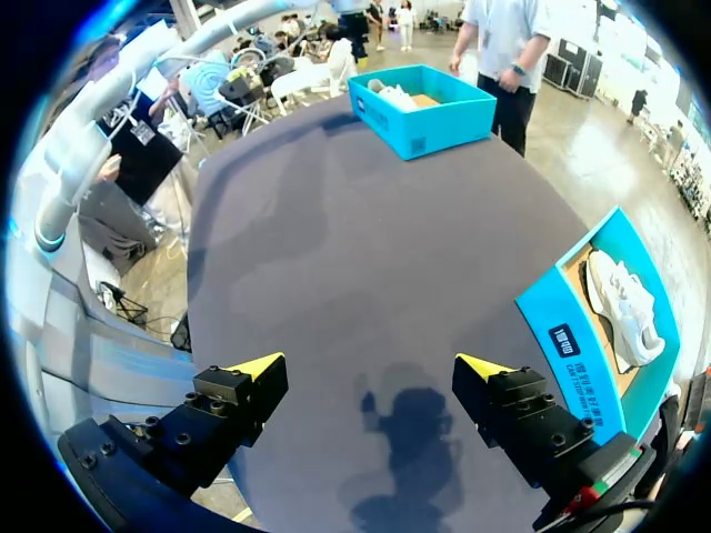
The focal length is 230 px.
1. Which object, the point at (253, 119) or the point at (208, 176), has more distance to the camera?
The point at (253, 119).
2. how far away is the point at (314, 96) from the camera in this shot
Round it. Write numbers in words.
One hundred eighty-four centimetres.
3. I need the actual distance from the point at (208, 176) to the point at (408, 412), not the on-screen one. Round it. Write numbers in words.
Ninety-six centimetres.
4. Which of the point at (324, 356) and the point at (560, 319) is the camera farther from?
The point at (324, 356).
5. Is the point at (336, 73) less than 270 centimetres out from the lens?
Yes.
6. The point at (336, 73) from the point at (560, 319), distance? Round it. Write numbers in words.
Two hundred thirteen centimetres.
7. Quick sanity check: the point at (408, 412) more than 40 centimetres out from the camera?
No.
